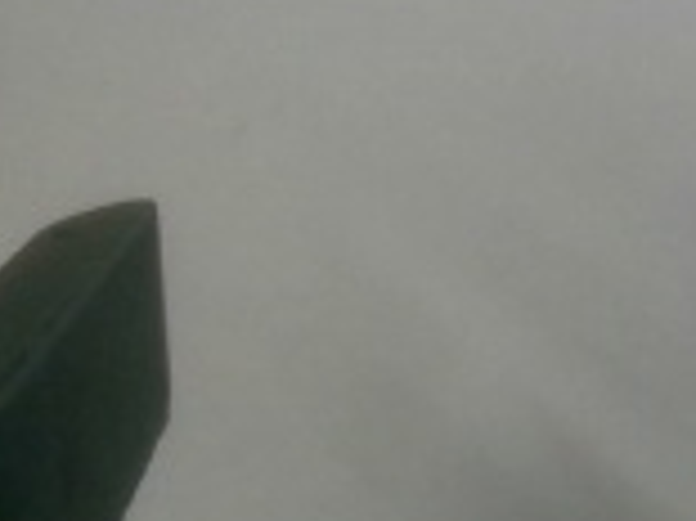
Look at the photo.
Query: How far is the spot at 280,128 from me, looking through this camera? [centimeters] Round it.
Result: About 19cm.
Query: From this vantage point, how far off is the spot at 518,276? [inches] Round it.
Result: About 6in.
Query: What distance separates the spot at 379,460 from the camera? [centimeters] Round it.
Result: About 15cm.
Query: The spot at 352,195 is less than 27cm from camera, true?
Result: Yes.
